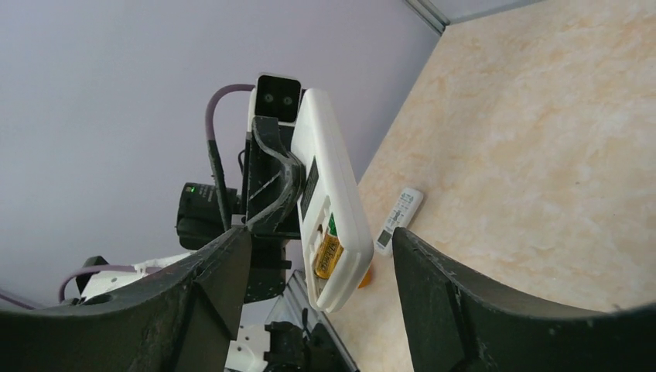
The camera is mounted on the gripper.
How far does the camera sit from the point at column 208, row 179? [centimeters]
74.2 cm.

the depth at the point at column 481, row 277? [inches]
3.6 in.

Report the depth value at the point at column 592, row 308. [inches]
13.3 in.

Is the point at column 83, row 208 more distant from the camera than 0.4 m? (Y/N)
Y.

